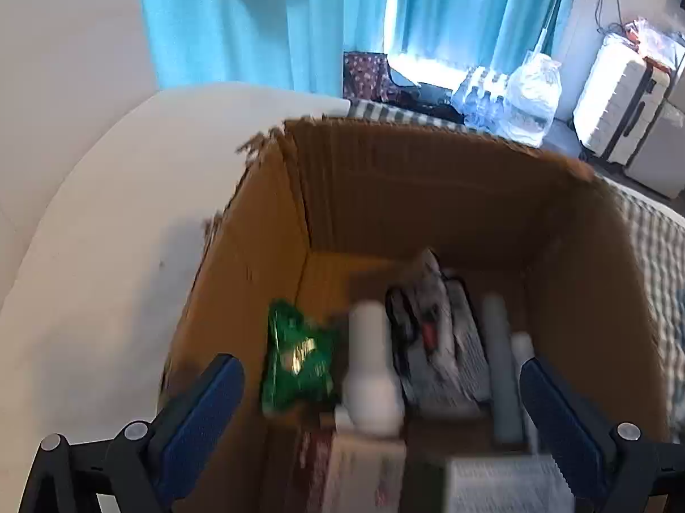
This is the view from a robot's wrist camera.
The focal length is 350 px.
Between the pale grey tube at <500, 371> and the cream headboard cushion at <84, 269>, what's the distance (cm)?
41.4 cm
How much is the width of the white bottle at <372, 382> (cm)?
3.2 cm
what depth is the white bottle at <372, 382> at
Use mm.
217 mm
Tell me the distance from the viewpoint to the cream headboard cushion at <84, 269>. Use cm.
26.9 cm
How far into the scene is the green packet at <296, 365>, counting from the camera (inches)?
8.6 in
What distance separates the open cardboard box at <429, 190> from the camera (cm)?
22.7 cm
